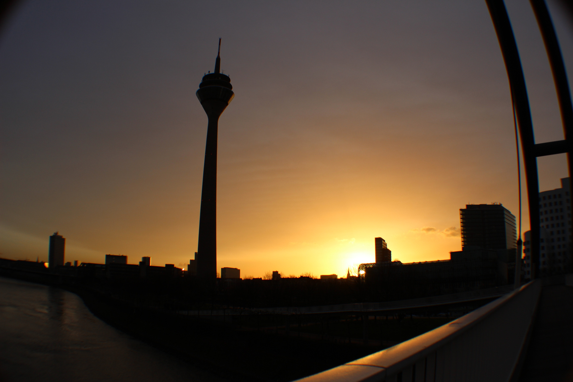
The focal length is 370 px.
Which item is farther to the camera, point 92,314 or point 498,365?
point 92,314

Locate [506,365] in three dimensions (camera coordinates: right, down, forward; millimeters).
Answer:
(2671, 2125, 4508)

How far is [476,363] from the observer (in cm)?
301

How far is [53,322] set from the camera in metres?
52.8

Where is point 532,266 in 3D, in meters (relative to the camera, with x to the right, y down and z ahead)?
(10.72, 3.30, 16.19)

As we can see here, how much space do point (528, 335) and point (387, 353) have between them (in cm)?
833

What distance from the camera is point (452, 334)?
2.14 m

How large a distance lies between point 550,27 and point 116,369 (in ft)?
134

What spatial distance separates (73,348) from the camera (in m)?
41.5

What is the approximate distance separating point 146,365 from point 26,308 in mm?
42515

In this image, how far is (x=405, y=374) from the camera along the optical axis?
1523 mm

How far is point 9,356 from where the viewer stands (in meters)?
39.7

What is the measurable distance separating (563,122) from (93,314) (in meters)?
73.0

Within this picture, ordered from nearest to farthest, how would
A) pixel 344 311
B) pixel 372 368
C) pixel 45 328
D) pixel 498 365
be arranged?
pixel 372 368 < pixel 498 365 < pixel 344 311 < pixel 45 328

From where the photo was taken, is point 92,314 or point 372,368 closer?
point 372,368

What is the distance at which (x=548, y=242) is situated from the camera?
66250 millimetres

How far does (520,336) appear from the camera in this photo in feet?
20.5

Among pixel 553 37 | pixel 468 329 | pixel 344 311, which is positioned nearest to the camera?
pixel 468 329

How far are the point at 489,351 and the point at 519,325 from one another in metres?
3.18

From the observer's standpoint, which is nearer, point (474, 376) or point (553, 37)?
point (474, 376)

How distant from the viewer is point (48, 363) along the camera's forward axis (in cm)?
3688

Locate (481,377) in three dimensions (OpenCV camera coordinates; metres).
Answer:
(1.67, 1.59, 3.17)

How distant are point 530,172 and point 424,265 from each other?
65.5 metres
